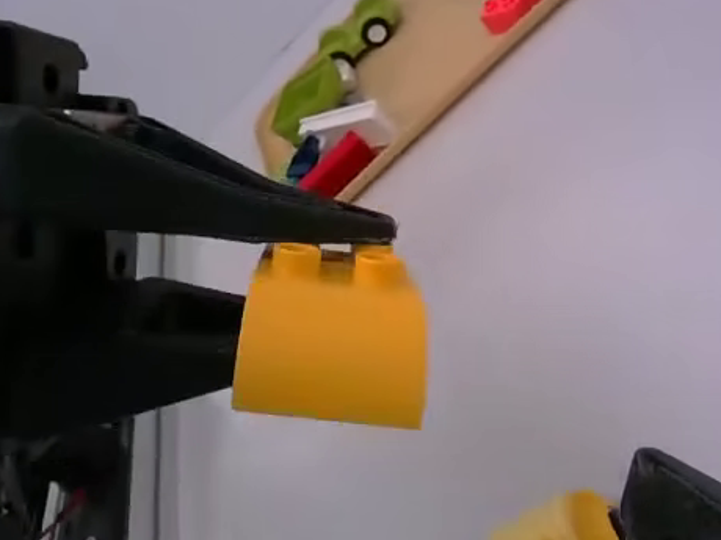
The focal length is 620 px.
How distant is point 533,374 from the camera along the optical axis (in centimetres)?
29.9

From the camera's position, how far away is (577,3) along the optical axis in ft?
1.392

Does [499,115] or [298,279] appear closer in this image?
[298,279]

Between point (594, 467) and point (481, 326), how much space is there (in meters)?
0.097

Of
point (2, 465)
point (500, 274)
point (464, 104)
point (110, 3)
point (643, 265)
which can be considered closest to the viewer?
point (2, 465)

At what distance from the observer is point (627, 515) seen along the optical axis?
3.84 inches

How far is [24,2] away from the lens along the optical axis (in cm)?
69.4

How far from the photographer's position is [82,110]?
14.8cm

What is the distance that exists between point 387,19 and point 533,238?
32.7 centimetres

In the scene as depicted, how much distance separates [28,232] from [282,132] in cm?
45.9

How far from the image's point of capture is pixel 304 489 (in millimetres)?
359

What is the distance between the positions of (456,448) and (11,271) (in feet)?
0.781

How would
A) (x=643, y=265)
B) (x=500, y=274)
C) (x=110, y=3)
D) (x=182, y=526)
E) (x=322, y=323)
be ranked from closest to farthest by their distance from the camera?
(x=322, y=323) → (x=643, y=265) → (x=500, y=274) → (x=182, y=526) → (x=110, y=3)

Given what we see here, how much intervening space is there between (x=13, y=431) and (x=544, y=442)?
22.3 cm

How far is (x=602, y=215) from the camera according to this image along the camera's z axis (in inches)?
12.61

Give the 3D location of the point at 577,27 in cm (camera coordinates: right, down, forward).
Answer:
(14.3, -16.0, 41.1)

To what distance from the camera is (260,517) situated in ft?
1.216

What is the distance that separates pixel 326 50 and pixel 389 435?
40.7 cm

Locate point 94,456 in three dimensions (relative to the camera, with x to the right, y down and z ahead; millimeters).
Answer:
(-190, 134, 428)

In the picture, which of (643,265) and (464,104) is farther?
(464,104)

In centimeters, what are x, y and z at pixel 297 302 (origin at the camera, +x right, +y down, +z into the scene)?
(-1.2, 0.6, 11.2)

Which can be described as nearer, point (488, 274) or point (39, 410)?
point (39, 410)

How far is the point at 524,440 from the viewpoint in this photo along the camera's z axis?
28.5cm
